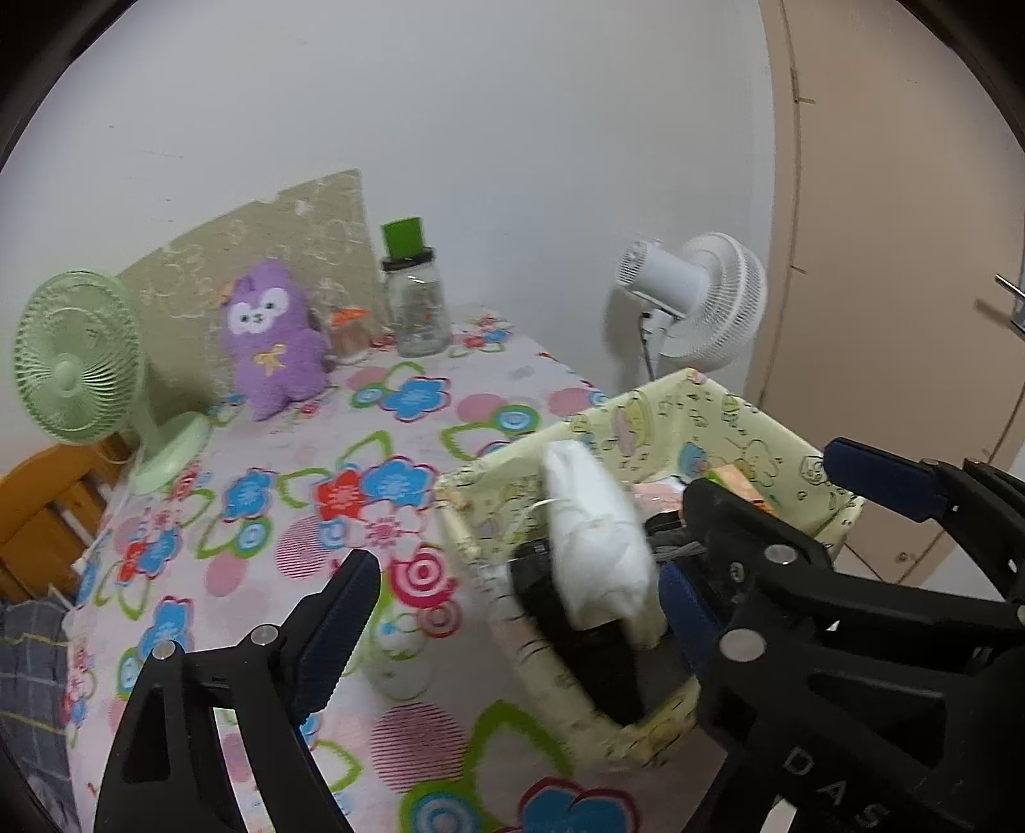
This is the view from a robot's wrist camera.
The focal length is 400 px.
Estimate the offset from the camera to the purple plush toy in m, expressed along x right, y forward, z up.
(-0.311, 0.421, 0.134)

